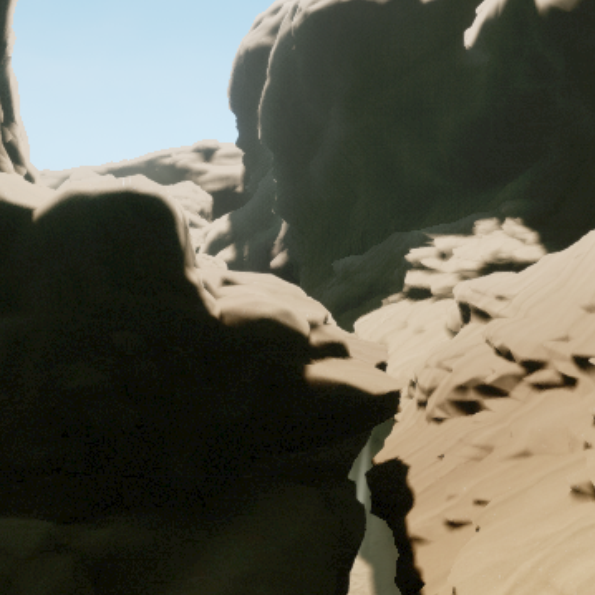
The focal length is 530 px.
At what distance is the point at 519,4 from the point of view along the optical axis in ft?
93.7

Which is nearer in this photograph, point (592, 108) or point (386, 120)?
point (592, 108)

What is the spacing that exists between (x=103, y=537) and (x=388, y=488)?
25.8 feet

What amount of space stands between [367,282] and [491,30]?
16.0 meters

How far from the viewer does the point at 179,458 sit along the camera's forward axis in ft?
27.8

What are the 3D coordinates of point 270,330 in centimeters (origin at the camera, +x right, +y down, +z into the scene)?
(-43, 61, 905)

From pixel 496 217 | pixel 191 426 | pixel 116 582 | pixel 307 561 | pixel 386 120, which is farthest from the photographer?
pixel 386 120

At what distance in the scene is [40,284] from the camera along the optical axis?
8.62m

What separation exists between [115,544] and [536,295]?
13733mm

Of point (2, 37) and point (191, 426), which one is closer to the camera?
point (191, 426)

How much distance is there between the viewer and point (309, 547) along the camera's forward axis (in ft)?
26.5

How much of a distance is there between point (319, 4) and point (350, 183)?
15.2 m

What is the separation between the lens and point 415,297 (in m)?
28.4

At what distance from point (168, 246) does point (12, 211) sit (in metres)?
2.96

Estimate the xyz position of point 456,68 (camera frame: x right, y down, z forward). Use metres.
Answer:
(10.91, -15.24, 37.56)

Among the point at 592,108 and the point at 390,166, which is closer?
the point at 592,108

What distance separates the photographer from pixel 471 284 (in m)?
19.5

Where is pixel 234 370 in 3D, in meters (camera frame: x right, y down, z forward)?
(-1.06, 1.30, 9.10)

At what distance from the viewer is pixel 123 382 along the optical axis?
864 centimetres

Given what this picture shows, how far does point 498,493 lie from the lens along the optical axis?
1001cm

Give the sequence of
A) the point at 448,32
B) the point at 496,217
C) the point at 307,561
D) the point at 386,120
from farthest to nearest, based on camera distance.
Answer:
the point at 386,120
the point at 448,32
the point at 496,217
the point at 307,561

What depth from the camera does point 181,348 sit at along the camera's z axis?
9.10 m

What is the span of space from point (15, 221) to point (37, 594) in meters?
5.82
